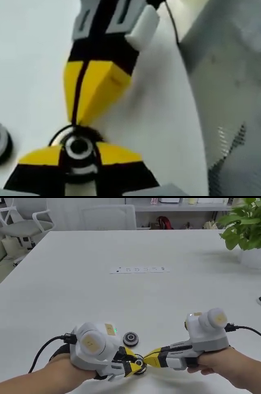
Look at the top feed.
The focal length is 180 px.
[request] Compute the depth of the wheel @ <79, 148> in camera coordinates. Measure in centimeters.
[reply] 12.7 cm.
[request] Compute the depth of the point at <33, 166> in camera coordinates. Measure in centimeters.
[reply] 8.0 cm.
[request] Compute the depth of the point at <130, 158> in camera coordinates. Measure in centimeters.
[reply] 9.8 cm.
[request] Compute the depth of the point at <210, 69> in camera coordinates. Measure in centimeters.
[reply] 23.2 cm.
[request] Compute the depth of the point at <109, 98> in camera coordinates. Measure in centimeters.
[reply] 12.4 cm.
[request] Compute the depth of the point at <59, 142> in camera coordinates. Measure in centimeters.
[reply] 12.9 cm.
